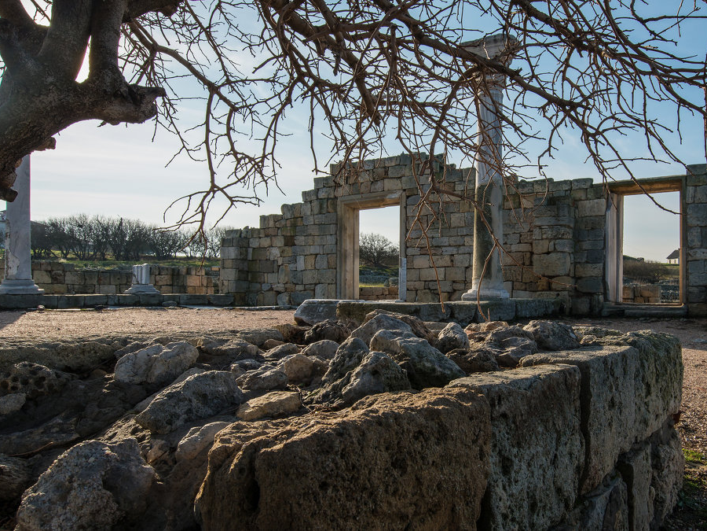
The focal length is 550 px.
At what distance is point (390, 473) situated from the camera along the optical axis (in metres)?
1.25

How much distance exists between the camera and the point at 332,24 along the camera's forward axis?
269cm

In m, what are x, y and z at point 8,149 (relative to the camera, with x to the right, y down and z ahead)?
(-1.48, -0.50, 2.33)

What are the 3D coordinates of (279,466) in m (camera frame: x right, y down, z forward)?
(-0.15, 0.41, 1.12)

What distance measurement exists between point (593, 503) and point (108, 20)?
2.90 m

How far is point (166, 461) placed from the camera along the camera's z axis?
5.36ft

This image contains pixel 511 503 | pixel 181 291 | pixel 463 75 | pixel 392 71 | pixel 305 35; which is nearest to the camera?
pixel 511 503

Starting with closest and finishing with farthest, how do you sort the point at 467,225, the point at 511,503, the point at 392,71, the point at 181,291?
the point at 511,503 → the point at 392,71 → the point at 467,225 → the point at 181,291

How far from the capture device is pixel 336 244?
1375 centimetres

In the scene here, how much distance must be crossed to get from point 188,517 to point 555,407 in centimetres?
126

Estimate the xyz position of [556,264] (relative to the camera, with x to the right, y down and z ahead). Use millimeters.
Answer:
(4183, -15, 11321)

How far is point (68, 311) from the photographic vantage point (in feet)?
32.0

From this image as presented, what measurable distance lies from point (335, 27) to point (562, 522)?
7.75ft

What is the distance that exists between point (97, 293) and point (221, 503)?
18375 mm

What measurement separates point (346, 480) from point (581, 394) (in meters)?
1.35

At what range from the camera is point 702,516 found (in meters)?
2.91

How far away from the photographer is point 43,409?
211 cm

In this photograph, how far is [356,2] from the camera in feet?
9.40

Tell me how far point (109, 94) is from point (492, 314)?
22.6ft

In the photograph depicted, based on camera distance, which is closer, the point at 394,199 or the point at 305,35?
the point at 305,35

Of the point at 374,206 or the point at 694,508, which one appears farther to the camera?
the point at 374,206

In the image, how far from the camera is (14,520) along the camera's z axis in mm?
1564
